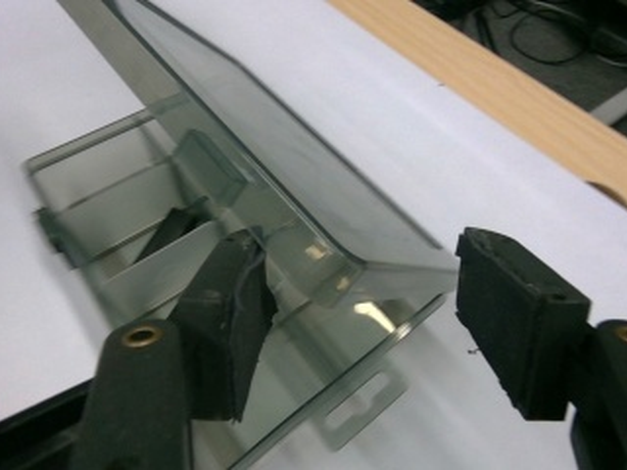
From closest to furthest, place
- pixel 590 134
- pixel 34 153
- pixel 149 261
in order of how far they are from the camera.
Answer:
1. pixel 149 261
2. pixel 34 153
3. pixel 590 134

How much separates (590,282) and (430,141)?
138mm

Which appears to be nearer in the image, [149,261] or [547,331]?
[547,331]

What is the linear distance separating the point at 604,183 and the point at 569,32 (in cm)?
151.8

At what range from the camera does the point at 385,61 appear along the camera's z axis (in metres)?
0.355

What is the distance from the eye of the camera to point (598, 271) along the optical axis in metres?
0.245

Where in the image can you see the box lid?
(306,196)

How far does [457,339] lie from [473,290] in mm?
147

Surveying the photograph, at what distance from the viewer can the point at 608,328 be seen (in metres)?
0.066

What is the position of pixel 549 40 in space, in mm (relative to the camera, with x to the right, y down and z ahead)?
(829, -685, 1454)

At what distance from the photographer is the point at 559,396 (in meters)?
0.073

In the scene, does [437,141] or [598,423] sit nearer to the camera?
[598,423]

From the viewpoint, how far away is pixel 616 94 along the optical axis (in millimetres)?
1301

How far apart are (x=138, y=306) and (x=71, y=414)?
16.5 cm

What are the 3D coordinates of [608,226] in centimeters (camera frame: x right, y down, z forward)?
(18.7, -0.6, 26.2)

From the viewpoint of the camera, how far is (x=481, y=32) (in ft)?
4.795

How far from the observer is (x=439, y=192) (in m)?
0.278

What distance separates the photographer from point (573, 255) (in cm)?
25.2
